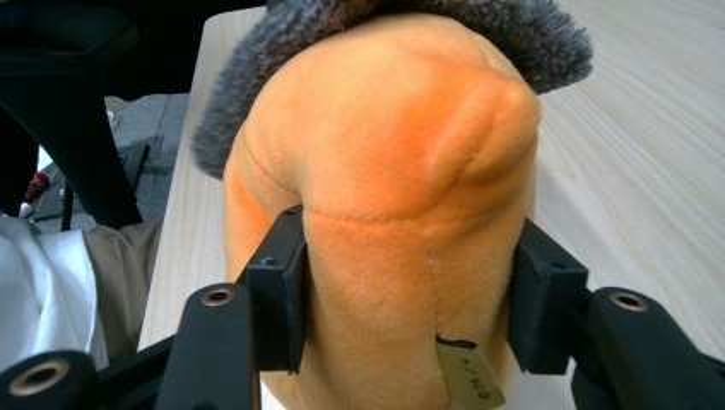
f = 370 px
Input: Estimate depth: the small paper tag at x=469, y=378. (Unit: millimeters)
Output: roughly 76 mm
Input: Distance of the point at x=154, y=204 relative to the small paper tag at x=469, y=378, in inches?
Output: roughly 51.5 in
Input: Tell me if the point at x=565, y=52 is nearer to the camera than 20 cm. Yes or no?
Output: yes
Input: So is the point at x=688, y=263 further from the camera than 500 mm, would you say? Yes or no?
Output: no
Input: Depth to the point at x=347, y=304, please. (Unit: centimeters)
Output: roughly 7.4 cm
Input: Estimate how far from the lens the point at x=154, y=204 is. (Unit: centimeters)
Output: roughly 118.8 cm
